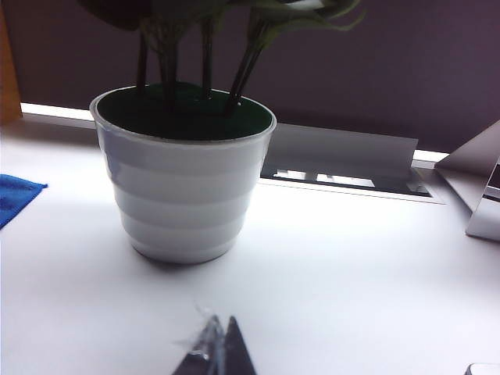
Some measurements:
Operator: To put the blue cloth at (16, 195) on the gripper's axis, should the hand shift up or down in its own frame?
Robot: To aim directly at the blue cloth at (16, 195), the end effector must shift, in its own frame, down.
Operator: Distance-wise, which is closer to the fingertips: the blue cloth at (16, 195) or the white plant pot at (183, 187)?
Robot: Comparing the blue cloth at (16, 195) with the white plant pot at (183, 187), the fingertips are nearer to the white plant pot.
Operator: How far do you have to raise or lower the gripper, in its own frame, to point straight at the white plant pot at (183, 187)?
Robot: The up/down offset of the white plant pot at (183, 187) from the tool axis, in the gripper's frame, is 5.8 cm down.
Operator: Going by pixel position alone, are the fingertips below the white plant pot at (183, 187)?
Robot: Yes.
